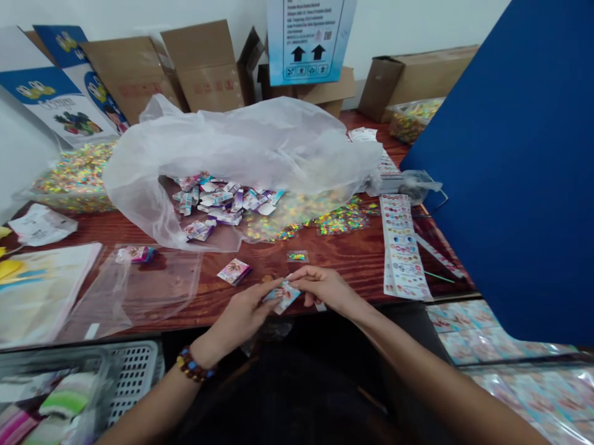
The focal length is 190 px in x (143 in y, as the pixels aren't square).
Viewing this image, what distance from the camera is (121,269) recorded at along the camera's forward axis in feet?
1.100

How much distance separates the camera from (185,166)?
0.424 meters

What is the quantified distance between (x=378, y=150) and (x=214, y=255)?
0.559 metres

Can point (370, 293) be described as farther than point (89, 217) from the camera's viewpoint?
No

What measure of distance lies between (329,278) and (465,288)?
11.95 inches

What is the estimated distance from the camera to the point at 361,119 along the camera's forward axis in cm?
105.8

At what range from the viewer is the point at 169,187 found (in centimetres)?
58.7

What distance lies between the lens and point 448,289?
0.435 metres

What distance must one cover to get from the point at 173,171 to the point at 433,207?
0.641m

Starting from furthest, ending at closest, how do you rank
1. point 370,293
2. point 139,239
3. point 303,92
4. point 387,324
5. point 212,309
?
point 303,92, point 139,239, point 370,293, point 212,309, point 387,324

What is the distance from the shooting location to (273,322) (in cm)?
89.5

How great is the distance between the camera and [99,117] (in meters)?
0.609

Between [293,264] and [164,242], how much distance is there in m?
0.300

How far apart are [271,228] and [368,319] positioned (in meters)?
0.310

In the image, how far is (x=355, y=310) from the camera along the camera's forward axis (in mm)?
288

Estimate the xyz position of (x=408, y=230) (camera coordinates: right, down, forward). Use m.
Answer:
(0.261, 0.024, 0.518)

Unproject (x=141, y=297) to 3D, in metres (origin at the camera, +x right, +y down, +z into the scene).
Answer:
(-0.327, 0.211, 0.363)

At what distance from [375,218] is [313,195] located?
18.5cm

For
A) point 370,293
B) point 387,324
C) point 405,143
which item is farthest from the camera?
point 405,143

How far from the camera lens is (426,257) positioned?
48.5 cm

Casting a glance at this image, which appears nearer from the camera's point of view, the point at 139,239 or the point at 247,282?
the point at 247,282

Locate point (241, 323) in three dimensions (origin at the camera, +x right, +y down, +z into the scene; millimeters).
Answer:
(-75, 180, 254)

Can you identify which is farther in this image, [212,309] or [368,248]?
[368,248]
